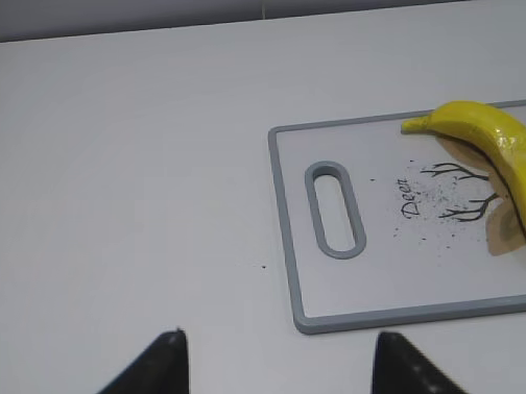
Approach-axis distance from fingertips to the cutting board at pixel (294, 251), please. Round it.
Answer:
11 in
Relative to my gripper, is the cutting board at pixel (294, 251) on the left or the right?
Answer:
Right
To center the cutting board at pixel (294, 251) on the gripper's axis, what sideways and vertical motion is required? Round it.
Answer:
Right 1 in, down 3 in
